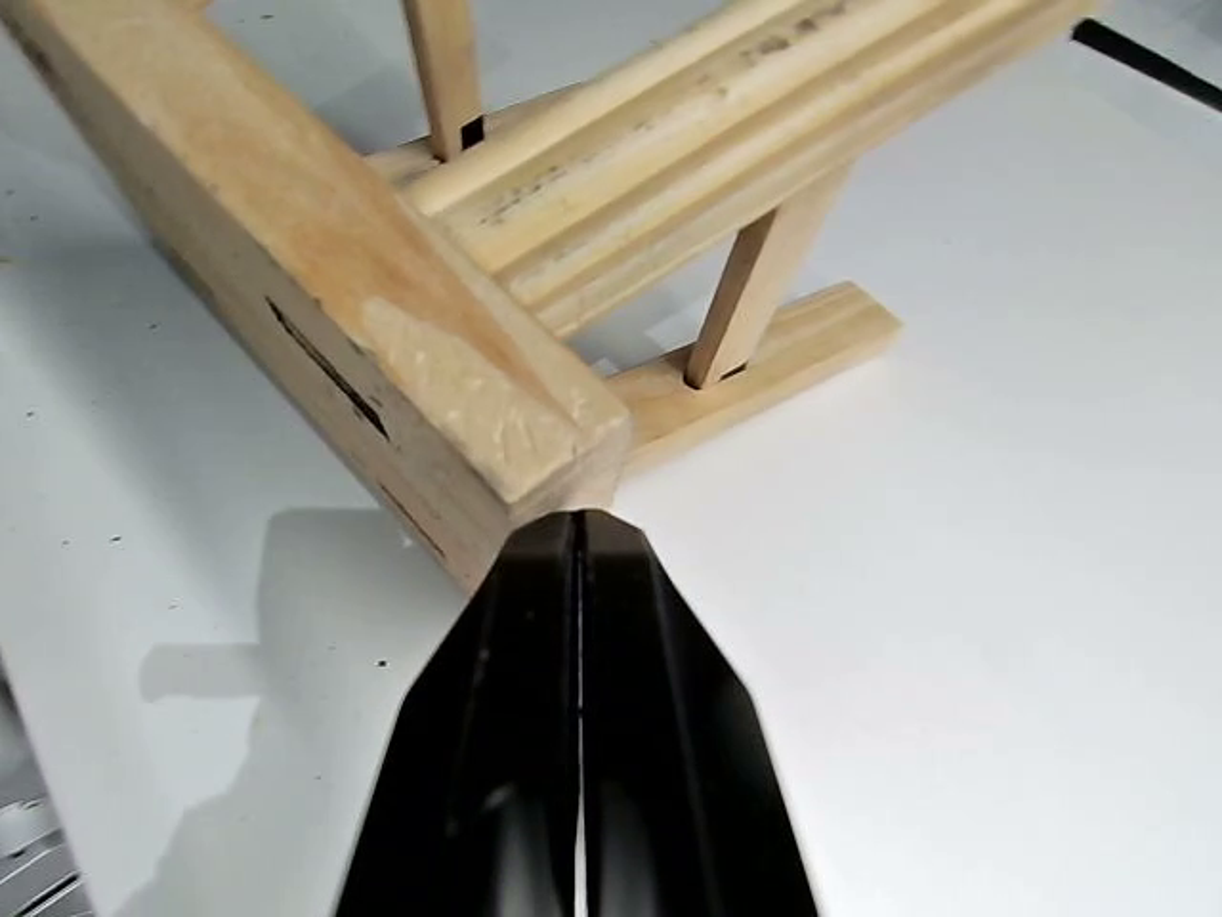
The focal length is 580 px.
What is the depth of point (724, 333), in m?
0.194
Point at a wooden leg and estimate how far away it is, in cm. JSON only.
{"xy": [455, 123], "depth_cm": 20.7}
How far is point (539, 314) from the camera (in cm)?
11.1
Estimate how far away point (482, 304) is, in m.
0.100
